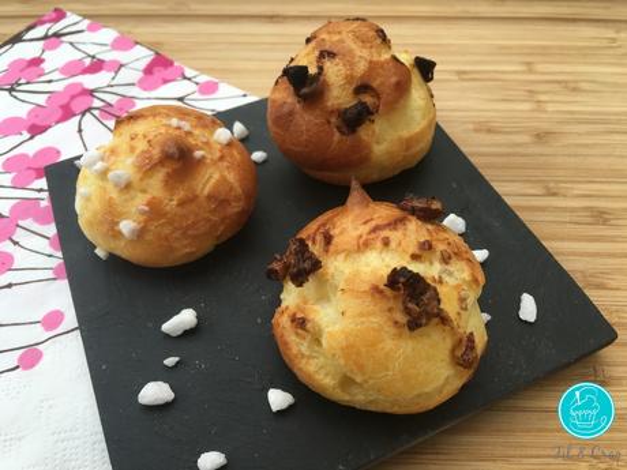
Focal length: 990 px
The depth of the scattered sugar pearl near (180,322) is 26.3 centimetres.
The golden brown pastry near (379,307) has a width of 5.2 centimetres.
The distance between the lens and the golden brown pastry near (379,307) is 23.4 centimetres.
